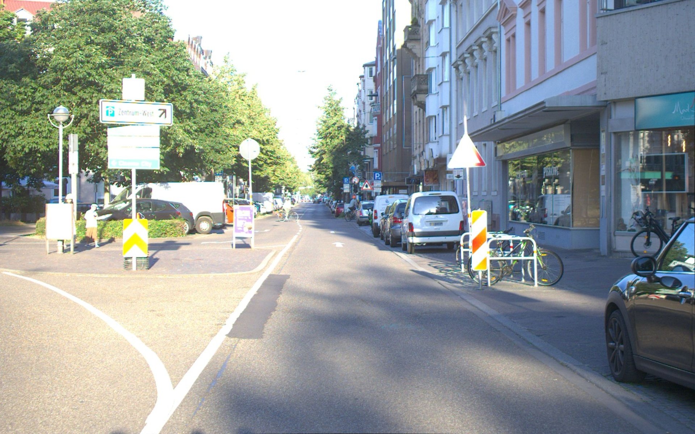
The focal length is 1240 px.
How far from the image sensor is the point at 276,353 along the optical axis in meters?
12.4

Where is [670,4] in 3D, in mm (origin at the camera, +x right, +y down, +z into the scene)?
(7054, -4476, 26863)

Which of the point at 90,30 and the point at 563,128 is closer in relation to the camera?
the point at 563,128

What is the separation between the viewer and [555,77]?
37797 mm

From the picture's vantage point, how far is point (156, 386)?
10176 mm

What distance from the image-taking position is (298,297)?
1964cm

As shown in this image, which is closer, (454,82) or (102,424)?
(102,424)

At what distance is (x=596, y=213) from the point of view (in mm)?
33702

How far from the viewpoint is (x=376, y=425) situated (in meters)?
8.43

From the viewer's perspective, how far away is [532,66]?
42447 millimetres

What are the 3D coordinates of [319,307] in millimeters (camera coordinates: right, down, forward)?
(-376, 1349, 17811)

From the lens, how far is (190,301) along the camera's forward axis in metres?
18.2

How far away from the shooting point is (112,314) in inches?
643

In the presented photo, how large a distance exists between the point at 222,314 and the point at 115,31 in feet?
114

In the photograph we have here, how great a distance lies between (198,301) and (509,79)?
31.0m

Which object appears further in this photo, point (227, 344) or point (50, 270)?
point (50, 270)

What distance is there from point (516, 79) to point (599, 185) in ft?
42.5

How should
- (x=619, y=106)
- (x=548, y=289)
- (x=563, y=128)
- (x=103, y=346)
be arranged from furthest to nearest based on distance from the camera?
(x=563, y=128)
(x=619, y=106)
(x=548, y=289)
(x=103, y=346)

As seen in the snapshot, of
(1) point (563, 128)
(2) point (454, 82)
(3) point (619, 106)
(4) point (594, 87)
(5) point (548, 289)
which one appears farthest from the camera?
(2) point (454, 82)

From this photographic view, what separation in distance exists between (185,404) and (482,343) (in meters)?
4.98

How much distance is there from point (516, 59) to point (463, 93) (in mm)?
16883

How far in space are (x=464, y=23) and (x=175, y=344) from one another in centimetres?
5141

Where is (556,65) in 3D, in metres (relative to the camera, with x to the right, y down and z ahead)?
(6.61, -4.58, 38.81)
